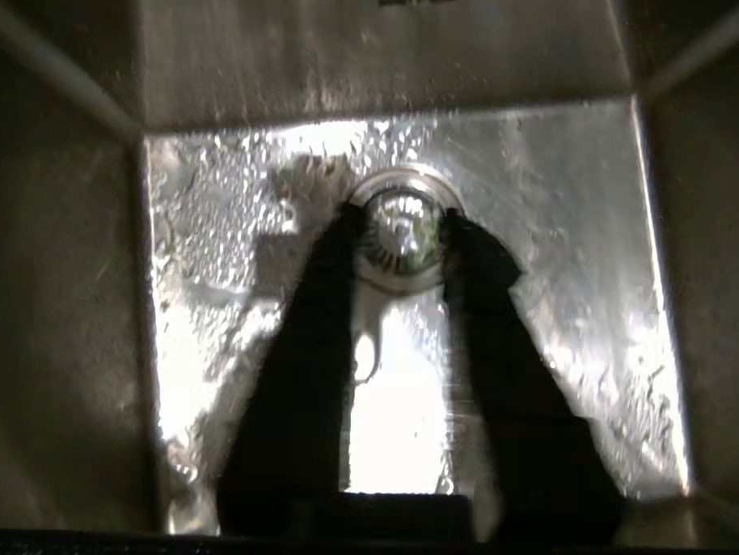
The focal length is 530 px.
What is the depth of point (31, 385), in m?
0.300
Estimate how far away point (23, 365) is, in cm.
29.3
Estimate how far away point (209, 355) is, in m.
0.462
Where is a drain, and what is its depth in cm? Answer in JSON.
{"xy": [403, 196], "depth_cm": 48.4}
